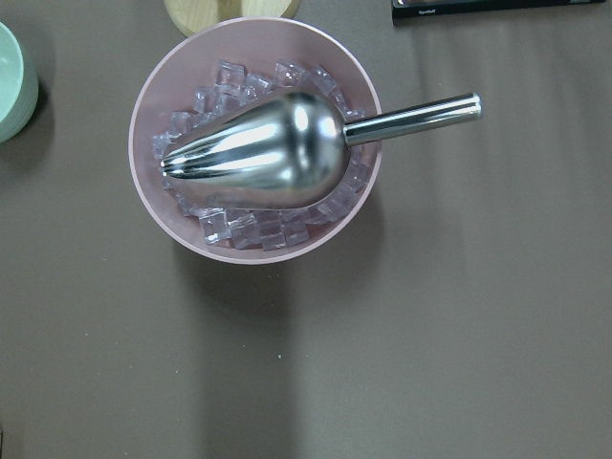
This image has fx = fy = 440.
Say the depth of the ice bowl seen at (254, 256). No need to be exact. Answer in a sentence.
The ice bowl seen at (254, 256) sits about 339 mm away.
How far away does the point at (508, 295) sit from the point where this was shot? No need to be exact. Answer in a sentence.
Its depth is about 397 mm.
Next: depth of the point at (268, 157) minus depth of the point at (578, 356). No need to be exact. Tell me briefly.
Approximately -63 mm.
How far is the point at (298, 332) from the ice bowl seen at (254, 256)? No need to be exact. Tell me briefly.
~107 mm
